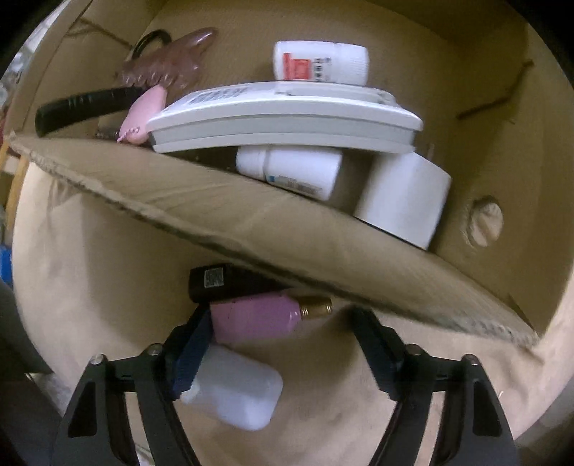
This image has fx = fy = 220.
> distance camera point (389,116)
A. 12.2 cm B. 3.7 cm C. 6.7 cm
C.
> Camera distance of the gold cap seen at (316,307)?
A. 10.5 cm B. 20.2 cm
A.
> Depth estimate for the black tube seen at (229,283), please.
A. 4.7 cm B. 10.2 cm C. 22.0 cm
B.
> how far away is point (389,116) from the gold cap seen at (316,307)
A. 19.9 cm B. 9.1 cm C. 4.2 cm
B.
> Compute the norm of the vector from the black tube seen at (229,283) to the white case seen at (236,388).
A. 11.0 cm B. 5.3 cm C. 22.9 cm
B.
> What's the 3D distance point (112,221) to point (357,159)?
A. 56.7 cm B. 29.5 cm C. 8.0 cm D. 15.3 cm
D.
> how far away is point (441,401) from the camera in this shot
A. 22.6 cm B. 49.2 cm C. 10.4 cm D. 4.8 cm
C.
